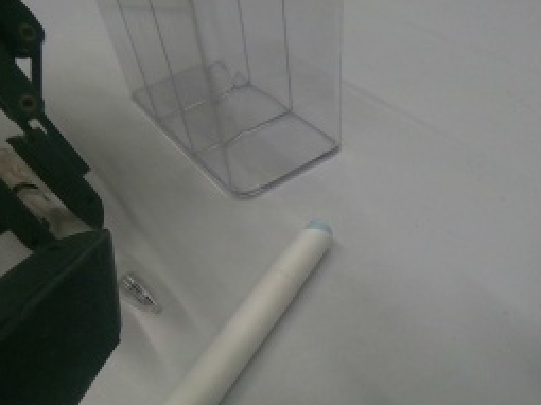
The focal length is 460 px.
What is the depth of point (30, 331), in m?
0.06
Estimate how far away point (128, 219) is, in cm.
19.5
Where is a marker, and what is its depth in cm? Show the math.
Position in the image: (238, 344)
Edge pixels: (213, 342), (245, 367)
Span in pixels = √((245 − 213)² + (367 − 342)²) = 41 px
True span ≈ 1.2 cm
Distance from the camera = focal length × true span ÷ span in pixels = 460 × 1.2 ÷ 41 = 13.5 cm
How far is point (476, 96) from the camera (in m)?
0.25
